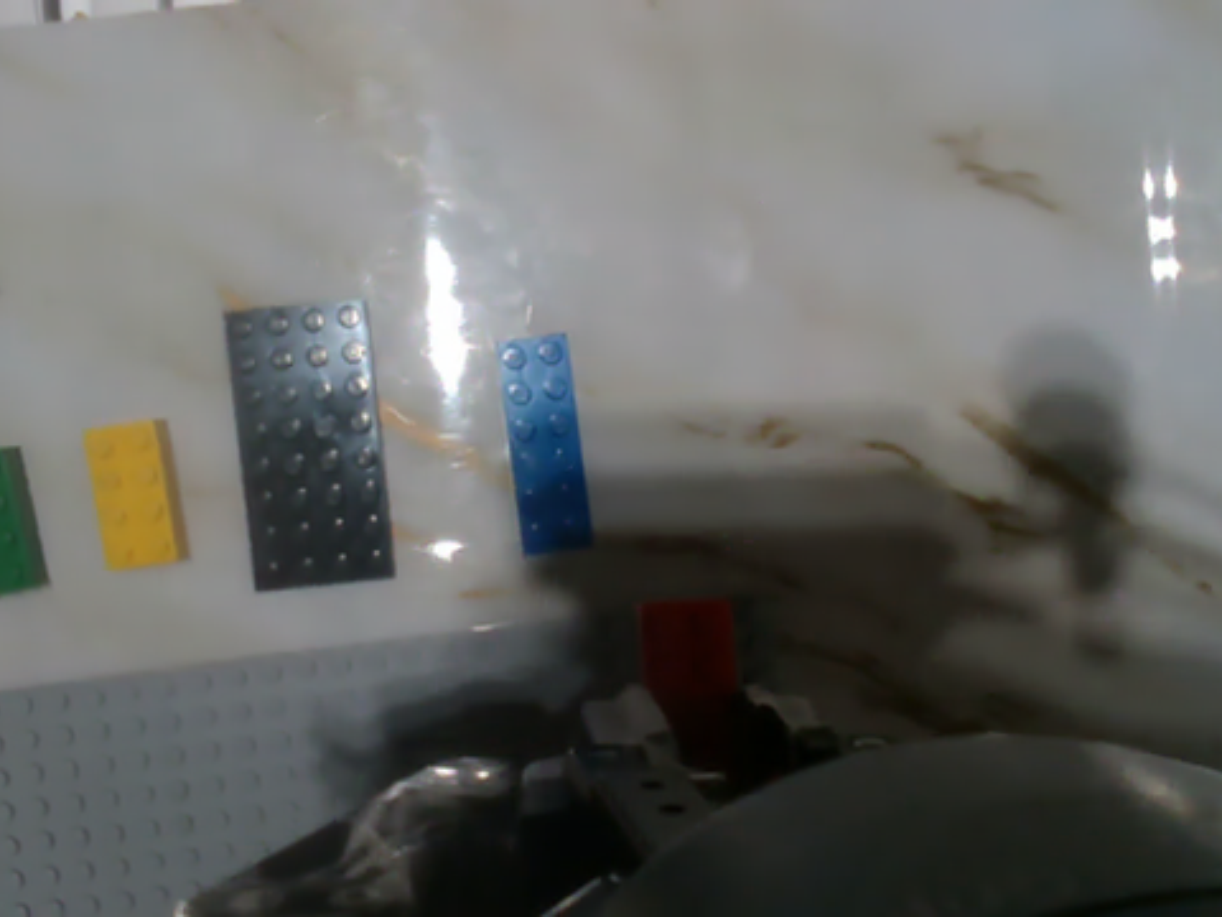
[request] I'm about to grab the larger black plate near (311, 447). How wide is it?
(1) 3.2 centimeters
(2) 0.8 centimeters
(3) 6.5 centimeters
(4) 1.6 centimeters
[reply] (1)
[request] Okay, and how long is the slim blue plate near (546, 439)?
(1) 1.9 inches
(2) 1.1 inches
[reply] (1)
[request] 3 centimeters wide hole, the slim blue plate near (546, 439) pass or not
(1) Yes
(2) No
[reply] (1)
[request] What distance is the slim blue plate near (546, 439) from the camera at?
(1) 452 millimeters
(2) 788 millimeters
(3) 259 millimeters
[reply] (3)
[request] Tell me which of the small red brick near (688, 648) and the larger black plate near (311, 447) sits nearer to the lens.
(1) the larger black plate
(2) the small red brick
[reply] (2)
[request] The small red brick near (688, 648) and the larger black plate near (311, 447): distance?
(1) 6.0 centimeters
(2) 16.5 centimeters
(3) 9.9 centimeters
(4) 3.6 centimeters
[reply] (3)
